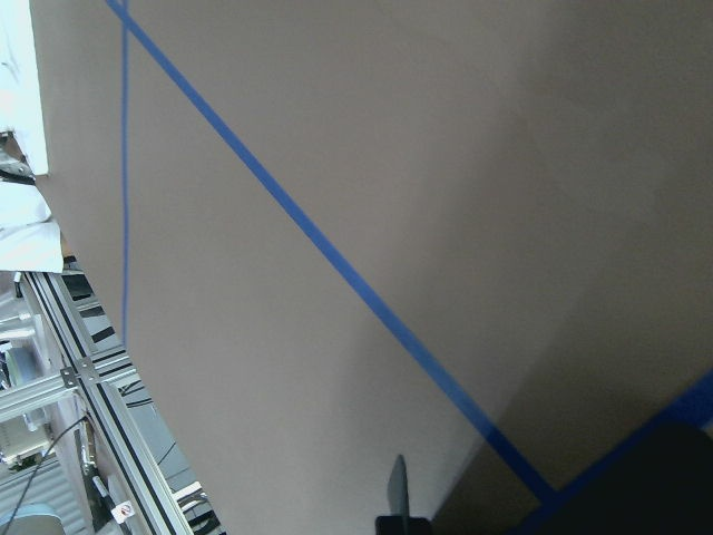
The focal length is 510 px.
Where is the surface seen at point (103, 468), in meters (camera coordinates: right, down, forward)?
(-0.604, 0.483, 1.220)

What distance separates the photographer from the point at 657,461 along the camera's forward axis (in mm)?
163

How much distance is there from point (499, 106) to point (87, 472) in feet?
4.59

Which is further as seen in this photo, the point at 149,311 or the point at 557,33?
the point at 149,311

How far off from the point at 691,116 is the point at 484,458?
154mm

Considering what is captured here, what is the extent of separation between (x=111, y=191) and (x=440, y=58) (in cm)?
43.2

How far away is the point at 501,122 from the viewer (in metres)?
0.17

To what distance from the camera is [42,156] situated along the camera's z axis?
2.248ft

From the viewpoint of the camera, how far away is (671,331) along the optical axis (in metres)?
0.15

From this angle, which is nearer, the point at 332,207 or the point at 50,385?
the point at 332,207

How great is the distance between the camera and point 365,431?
28.5 cm

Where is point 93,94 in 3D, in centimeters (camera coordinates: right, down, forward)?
(-24.6, -16.0, 47.8)

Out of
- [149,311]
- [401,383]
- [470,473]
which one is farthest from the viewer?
[149,311]

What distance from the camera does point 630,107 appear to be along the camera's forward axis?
14.2 cm

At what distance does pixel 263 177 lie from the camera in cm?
29.5

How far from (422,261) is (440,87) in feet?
0.23

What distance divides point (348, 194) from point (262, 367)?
6.74 inches

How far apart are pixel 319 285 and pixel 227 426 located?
0.743ft

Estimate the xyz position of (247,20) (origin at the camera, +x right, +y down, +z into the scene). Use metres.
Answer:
(-0.056, -0.126, 0.264)

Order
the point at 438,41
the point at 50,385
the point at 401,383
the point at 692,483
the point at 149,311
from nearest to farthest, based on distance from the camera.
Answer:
1. the point at 692,483
2. the point at 438,41
3. the point at 401,383
4. the point at 149,311
5. the point at 50,385

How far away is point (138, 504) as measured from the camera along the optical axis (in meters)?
1.07

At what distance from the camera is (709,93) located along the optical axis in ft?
0.42

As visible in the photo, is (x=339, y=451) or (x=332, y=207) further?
(x=339, y=451)
